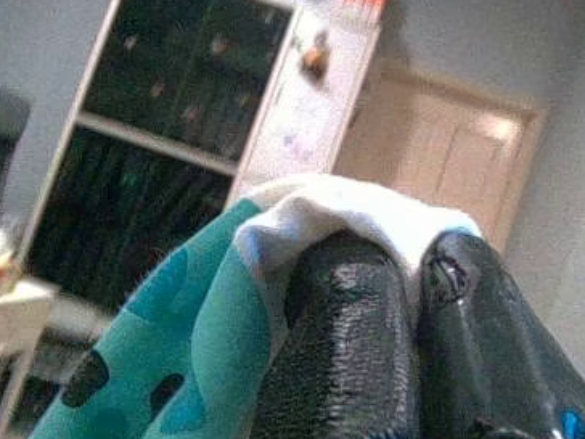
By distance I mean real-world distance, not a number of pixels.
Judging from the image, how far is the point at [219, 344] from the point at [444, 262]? 3.1 cm
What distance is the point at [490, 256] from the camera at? 8.5 cm
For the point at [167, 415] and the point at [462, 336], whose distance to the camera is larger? the point at [167, 415]
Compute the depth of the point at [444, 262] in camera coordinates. 8.2 cm
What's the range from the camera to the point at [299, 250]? 8.9 cm
